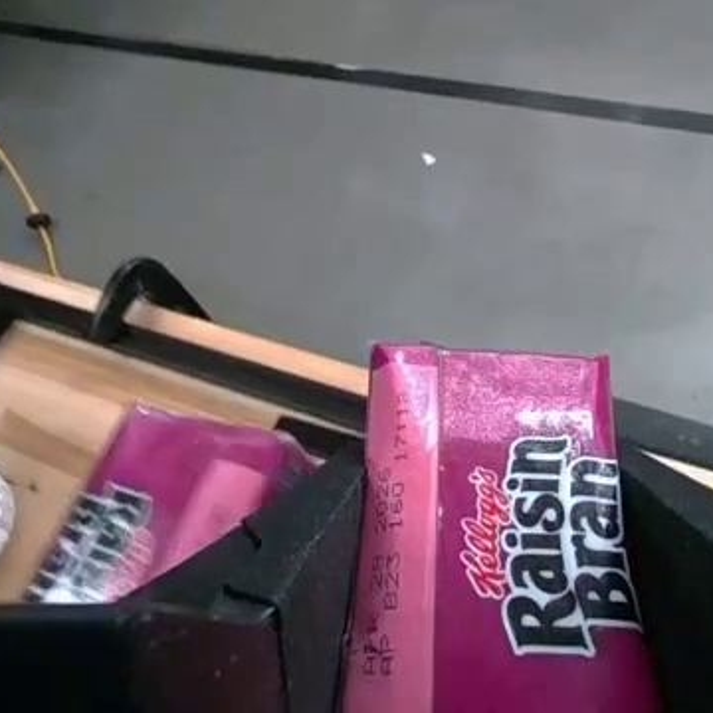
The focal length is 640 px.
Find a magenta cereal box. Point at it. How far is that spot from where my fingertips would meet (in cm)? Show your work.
Where the fingertips would meet: at (489, 466), depth ≈ 10.9 cm
Magenta cereal box: at (496, 614), depth ≈ 8.3 cm
Ahead = object depth - fingertip depth = 8.3 - 10.9 = -2.6 cm
Right of the fingertips ≈ -0.2 cm
Down from the fingertips ≈ 1.5 cm
Straight-line distance = sqrt(ahead^2 + right^2 + down^2) = sqrt((-2.6)^2 + (-0.2)^2 + 1.5^2) = 3.0 cm
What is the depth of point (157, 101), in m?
2.043
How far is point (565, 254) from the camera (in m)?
1.490
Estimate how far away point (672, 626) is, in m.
0.080
